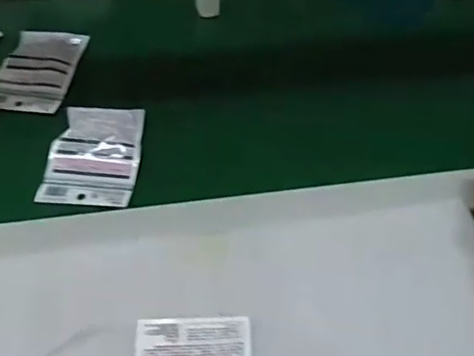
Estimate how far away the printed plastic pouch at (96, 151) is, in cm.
61.9
